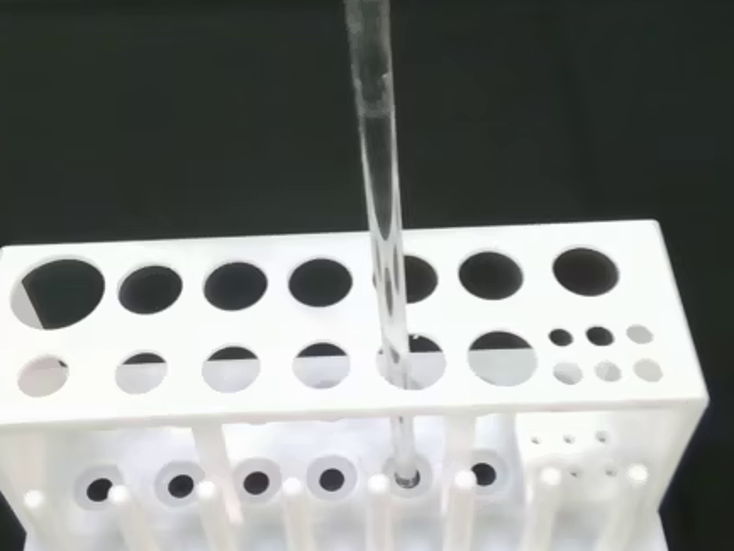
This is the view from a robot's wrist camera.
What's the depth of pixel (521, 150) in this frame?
About 49.6 centimetres.

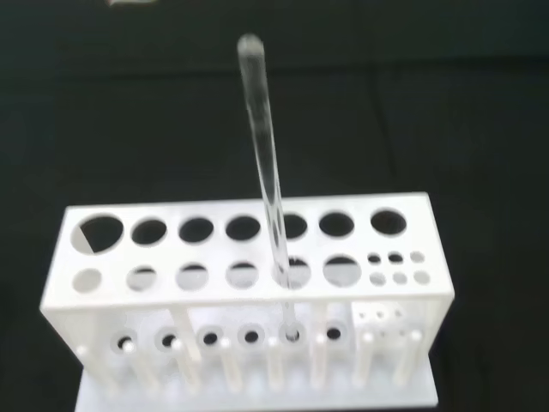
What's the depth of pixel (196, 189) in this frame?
About 45.1 centimetres.

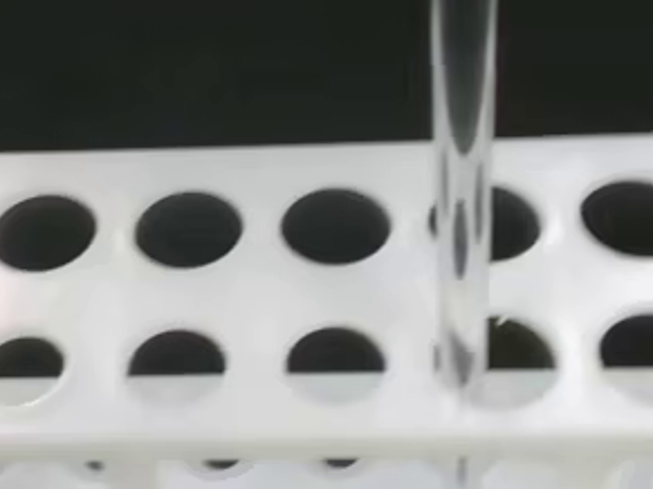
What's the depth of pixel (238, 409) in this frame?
About 23.5 centimetres.

